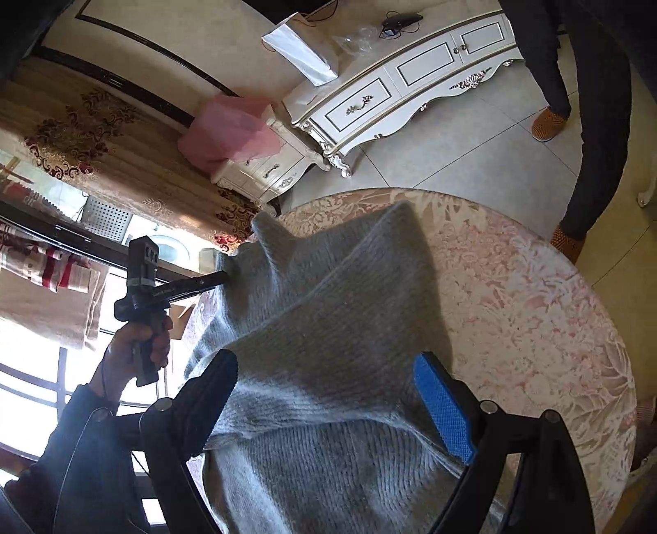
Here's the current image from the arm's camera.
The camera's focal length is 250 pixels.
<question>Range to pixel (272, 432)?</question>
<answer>9.6 in</answer>
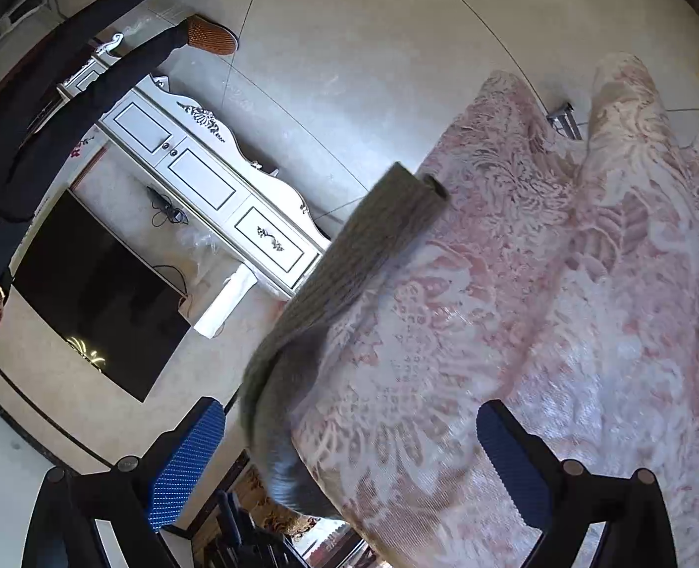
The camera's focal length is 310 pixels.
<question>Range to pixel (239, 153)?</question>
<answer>51.3 in</answer>
